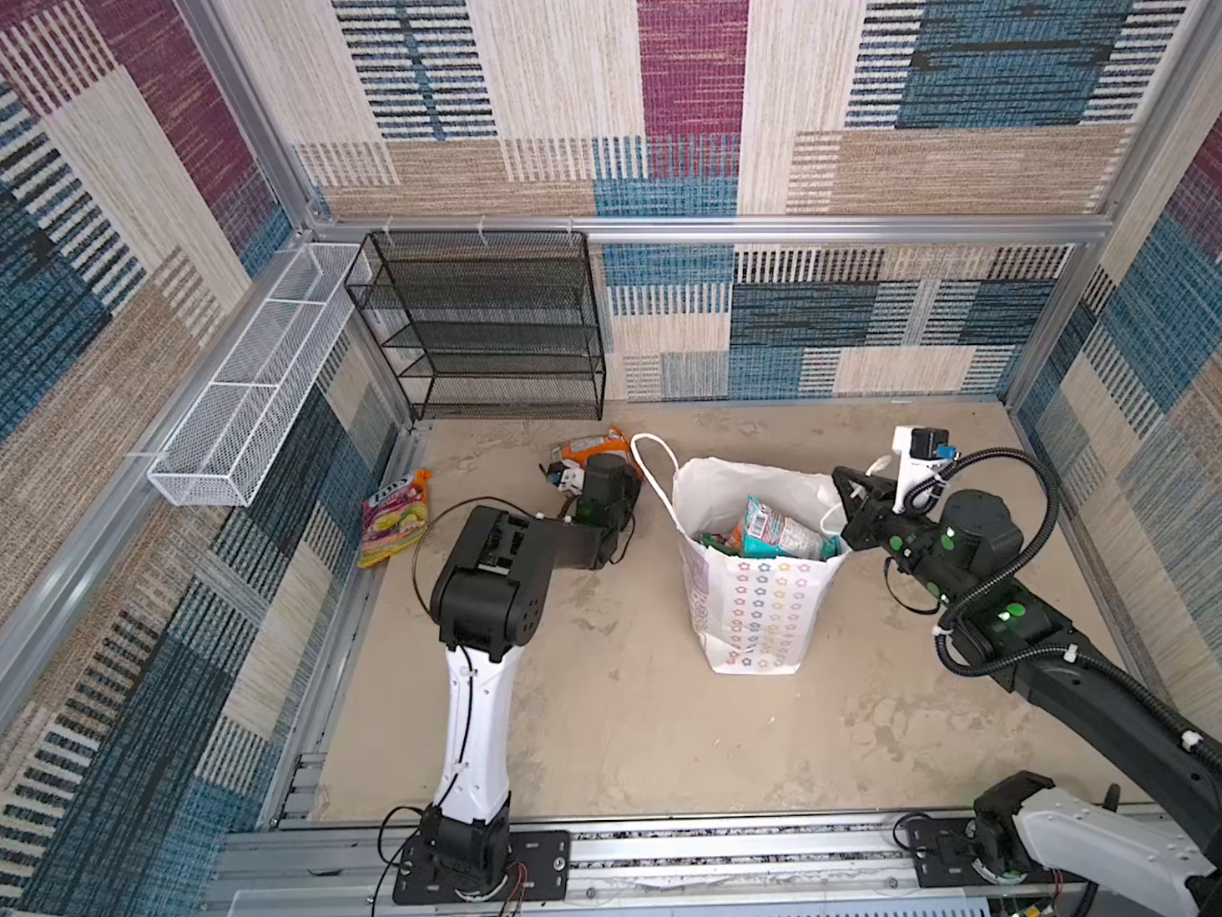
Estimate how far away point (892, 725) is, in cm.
85.4
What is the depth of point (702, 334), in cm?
116.4
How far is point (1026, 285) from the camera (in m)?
1.103
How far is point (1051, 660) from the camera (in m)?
0.535
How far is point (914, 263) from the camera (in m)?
1.068
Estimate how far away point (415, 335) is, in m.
1.102
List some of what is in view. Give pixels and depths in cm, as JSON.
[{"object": "black wire shelf rack", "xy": [472, 325], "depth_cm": 113.2}]
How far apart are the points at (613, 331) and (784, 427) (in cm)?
37.1
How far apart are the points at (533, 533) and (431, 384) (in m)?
0.660
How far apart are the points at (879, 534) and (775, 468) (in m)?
0.168
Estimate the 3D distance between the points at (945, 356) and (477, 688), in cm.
102.4
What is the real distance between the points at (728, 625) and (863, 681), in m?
0.232
